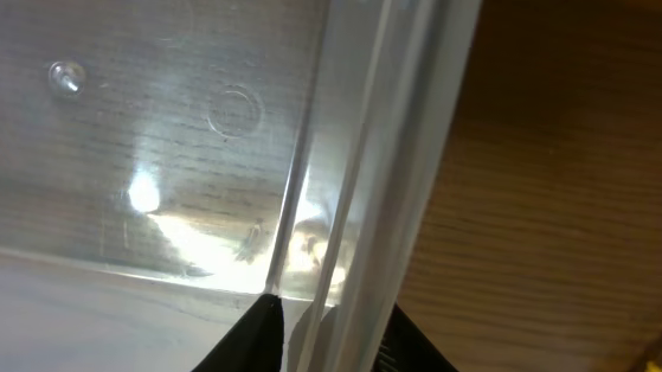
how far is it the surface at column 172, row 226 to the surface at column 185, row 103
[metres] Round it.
about 0.05m
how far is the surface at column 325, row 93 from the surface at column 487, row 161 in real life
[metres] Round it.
about 0.07m
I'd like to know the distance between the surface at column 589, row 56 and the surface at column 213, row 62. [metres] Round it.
about 0.14m
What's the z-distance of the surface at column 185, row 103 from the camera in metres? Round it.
about 0.14m
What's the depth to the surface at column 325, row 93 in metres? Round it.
about 0.14m
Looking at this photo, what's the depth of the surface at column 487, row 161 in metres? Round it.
about 0.15m
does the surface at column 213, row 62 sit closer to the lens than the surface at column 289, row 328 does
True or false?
true
